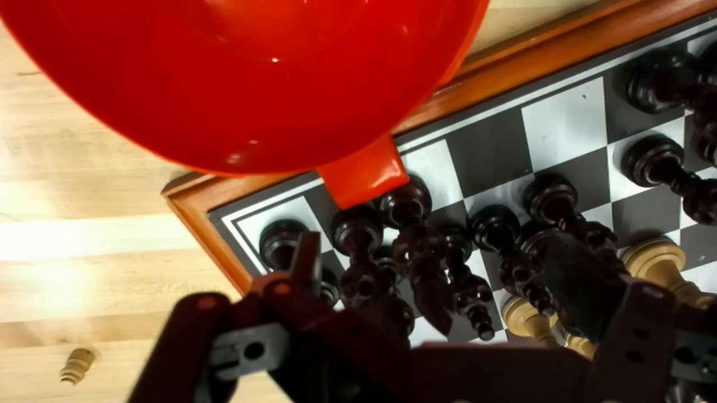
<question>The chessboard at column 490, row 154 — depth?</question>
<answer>In this image, the depth of the chessboard at column 490, row 154 is roughly 21.2cm.</answer>
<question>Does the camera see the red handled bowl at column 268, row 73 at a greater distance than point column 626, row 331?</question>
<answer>yes</answer>
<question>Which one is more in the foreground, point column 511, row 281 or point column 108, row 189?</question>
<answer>Of point column 511, row 281 and point column 108, row 189, the camera is closer to point column 511, row 281.</answer>
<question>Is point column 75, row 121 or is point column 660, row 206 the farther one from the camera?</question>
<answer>Of the two, point column 75, row 121 and point column 660, row 206, the farther is point column 660, row 206.</answer>
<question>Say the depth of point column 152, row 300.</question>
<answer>From the lens, point column 152, row 300 is about 27.2cm away.</answer>
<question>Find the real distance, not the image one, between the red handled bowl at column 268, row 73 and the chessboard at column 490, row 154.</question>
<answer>Straight-line distance, the red handled bowl at column 268, row 73 to the chessboard at column 490, row 154: 11.7cm.</answer>
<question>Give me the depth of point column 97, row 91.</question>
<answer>In this image, the depth of point column 97, row 91 is roughly 13.0cm.</answer>
